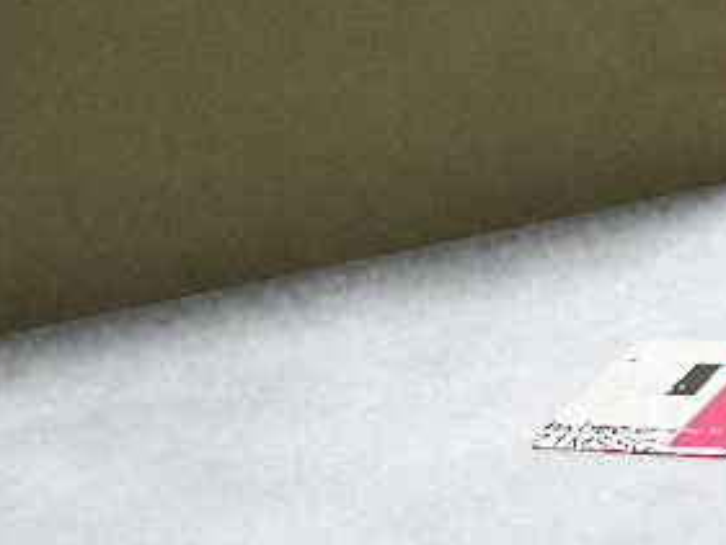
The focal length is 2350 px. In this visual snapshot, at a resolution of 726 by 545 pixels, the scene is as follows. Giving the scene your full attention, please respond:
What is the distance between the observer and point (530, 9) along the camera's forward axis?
613mm

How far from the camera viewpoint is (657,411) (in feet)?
1.62

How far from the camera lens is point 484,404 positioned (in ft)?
1.72

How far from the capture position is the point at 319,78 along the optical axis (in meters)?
0.62
